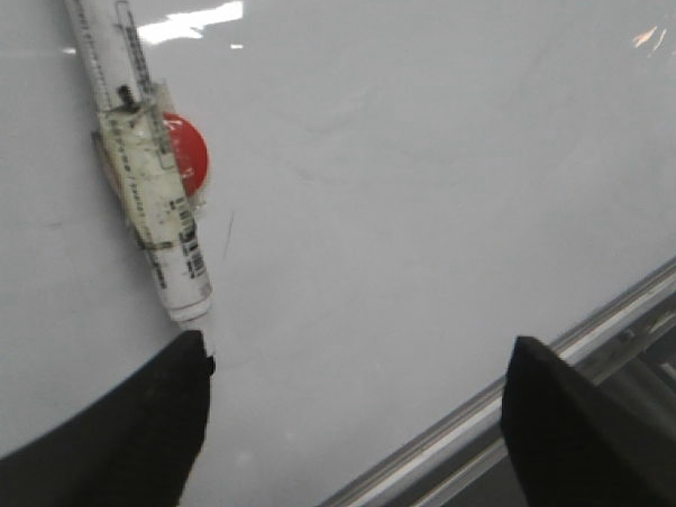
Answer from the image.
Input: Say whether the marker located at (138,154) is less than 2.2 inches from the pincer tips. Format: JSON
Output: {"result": false}
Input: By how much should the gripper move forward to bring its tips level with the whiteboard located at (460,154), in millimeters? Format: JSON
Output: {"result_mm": 129}
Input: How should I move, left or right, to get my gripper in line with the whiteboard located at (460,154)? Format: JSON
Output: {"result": "right"}
